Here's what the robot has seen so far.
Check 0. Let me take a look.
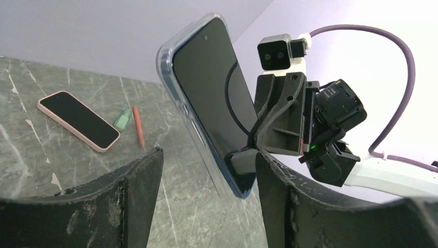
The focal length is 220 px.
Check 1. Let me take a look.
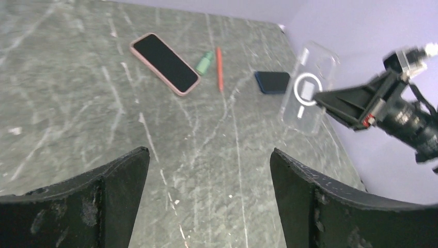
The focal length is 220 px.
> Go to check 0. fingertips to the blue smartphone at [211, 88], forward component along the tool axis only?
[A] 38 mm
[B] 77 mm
[A] 38 mm
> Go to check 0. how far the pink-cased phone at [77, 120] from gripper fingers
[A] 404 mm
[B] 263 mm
[A] 404 mm
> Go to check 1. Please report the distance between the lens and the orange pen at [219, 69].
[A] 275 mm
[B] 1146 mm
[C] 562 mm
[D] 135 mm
[C] 562 mm
